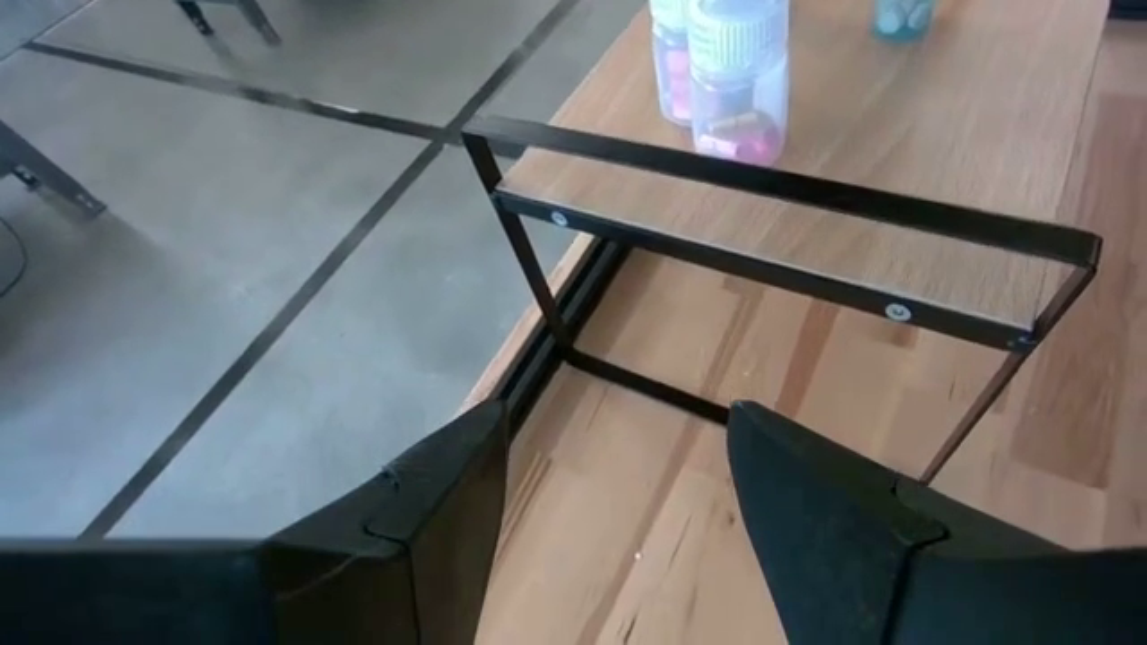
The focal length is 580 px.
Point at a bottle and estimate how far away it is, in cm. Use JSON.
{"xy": [739, 27], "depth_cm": 18.7}
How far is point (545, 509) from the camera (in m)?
0.316
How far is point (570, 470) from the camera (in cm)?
32.6
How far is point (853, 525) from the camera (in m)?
0.068
